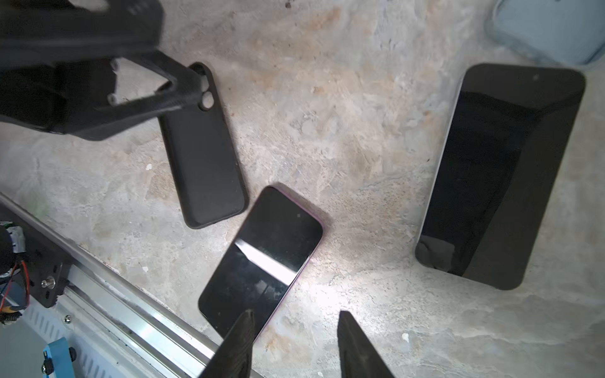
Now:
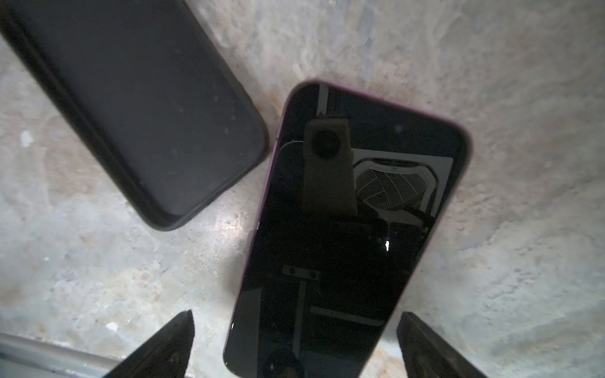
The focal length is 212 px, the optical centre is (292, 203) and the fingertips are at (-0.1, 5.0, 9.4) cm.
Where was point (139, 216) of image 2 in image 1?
[182, 217]
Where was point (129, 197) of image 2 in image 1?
[181, 207]
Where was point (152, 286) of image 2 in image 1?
[174, 253]
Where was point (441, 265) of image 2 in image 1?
[307, 289]
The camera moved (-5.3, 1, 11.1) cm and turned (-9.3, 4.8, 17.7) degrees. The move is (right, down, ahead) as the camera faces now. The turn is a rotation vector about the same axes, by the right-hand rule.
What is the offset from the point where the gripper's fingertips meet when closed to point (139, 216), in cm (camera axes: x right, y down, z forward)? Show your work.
Same point in image 1: (182, 217)
Lens distortion: small
Corrected for the turn = (182, 217) rotated by (9.3, -4.8, -17.7) degrees = (165, 220)
Shift in x = 165 - 139 = 26 px
Pixels from centre = 165 - 292 = -127 px
Depth = (focal length × move right - pixels from centre × move ahead) / shift = (212 × (-5.3) - (-127) × 11.1) / 26 = (-1123.6 - (-1409.7)) / 26 = 286.1 / 26 = 11.0 cm
Right of the camera = (x - centre x) × depth / focal length = (139 - 292) × 11.0 / 212 = -7.9 cm
Down from the camera = (y - centre y) × depth / focal length = (216 - 203) × 11.0 / 212 = 0.7 cm
From the fingertips = (right, down, depth) - fingertips = (-7.9, 0.7, 11.0) - (-0.1, 5.0, 9.4) = (-7.8, -4.3, 1.6) cm
Is that point where the fingertips would close? no
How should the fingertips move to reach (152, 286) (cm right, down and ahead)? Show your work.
Same point in image 1: (174, 253)
Lens distortion: small
Corrected for the turn = (174, 253) rotated by (9.3, -4.8, -17.7) degrees = (171, 256)
Shift in y = 256 - 286 = -30 px
Pixels from centre = 256 - 203 = 53 px
Depth = (focal length × move down - pixels from centre × move ahead) / shift = (212 × 1 - 53 × 11.1) / (-30) = (212 - 588.3) / (-30) = -376.3 / (-30) = 12.5 cm
Right of the camera ≈ -8.2 cm
Down from the camera ≈ 4.5 cm
From the fingertips = (right, down, depth) - fingertips = (-8.2, 4.5, 12.5) - (-0.1, 5.0, 9.4) = (-8.1, -0.5, 3.1) cm
Is that point where the fingertips would close? no
